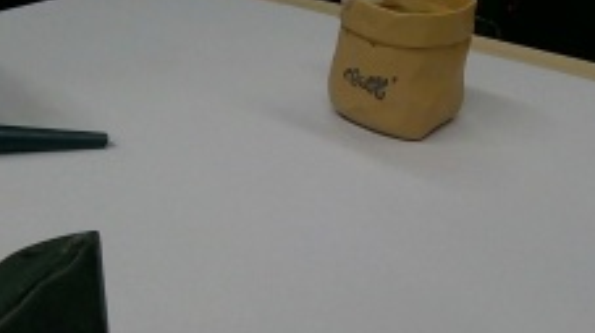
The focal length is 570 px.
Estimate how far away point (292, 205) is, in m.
0.292
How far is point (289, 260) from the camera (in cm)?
25.6
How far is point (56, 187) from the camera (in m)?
0.308
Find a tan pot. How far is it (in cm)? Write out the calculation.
Position in the image: (404, 38)
Edges: (337, 47), (463, 68)
Apparent span = √((463 - 337)² + (68 - 47)²) = 128 px
Real span ≈ 7.6 cm
Distance from the camera = focal length · real span / apparent span = 570 · 7.6 / 128 = 33.8 cm
